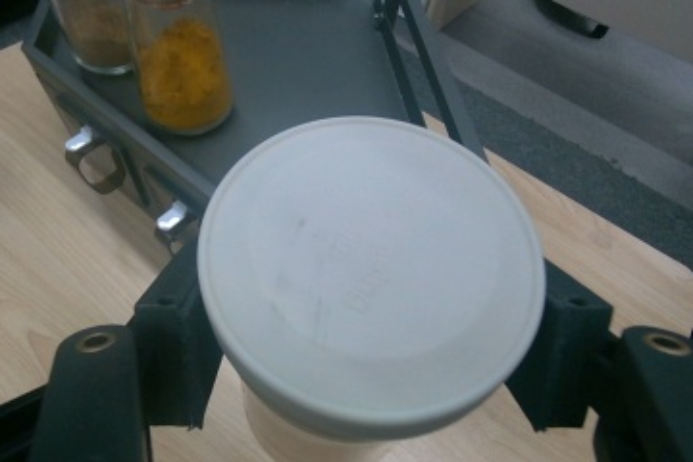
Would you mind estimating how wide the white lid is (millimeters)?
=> 55 mm.
